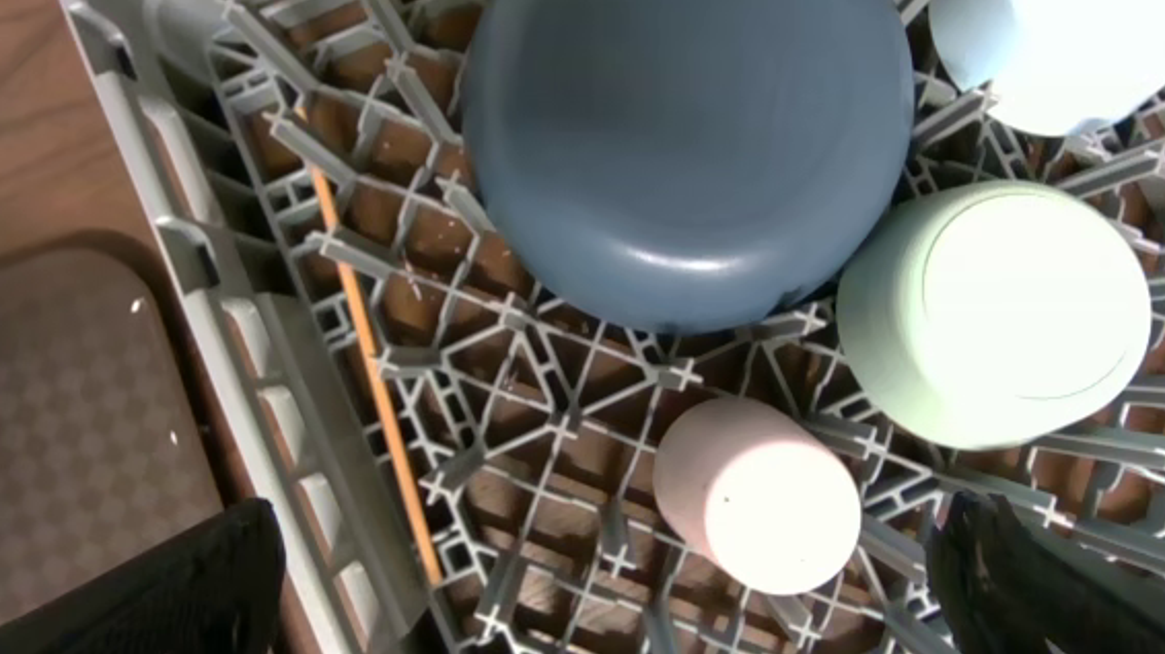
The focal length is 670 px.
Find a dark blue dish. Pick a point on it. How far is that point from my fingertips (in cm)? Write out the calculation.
Where the fingertips would meet: at (595, 554), depth ≈ 9.5 cm
Dark blue dish: at (688, 128), depth ≈ 25.2 cm
Forward = object depth - fingertip depth = 25.2 - 9.5 = 15.7 cm
Right of the fingertips ≈ 3.5 cm
Down from the fingertips ≈ -10.3 cm
Total distance = sqrt(forward^2 + right^2 + down^2) = sqrt(15.7^2 + 3.5^2 + (-10.3)^2) = 19.1 cm
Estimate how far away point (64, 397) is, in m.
0.343
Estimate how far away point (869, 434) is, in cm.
32.9
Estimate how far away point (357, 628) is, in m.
0.260
